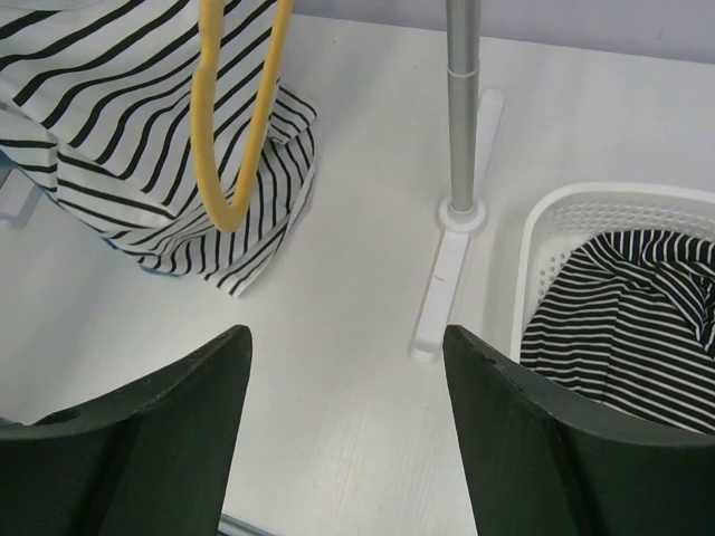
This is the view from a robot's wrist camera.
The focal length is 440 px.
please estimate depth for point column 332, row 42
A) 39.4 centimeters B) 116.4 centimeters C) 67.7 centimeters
C
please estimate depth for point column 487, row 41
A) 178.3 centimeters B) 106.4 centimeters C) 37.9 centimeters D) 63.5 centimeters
D
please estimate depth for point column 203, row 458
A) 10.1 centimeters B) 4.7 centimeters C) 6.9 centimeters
A
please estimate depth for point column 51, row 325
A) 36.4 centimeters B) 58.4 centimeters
B
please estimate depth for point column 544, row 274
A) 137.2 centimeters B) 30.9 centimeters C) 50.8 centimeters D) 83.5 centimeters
C
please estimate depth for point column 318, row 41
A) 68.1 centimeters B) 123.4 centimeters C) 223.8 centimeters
A
